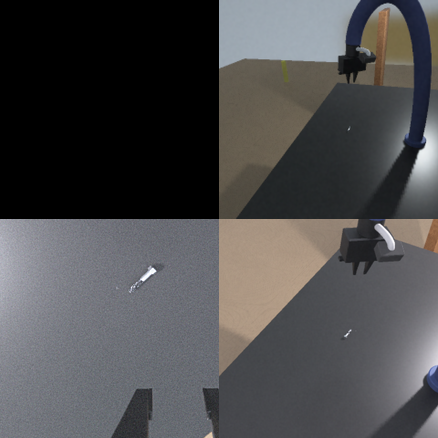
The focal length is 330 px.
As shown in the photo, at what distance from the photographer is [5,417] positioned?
0.506m

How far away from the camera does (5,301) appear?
0.423 m

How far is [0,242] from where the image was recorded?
1.281 ft

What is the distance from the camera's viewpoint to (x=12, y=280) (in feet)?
1.345

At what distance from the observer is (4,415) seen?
0.505 m

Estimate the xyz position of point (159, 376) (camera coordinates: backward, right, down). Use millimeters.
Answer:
(-454, 68, 65)

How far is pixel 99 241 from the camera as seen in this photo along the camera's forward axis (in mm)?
378

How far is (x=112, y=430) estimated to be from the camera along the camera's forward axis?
0.503 metres

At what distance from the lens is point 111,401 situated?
480mm

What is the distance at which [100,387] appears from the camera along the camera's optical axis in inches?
18.49
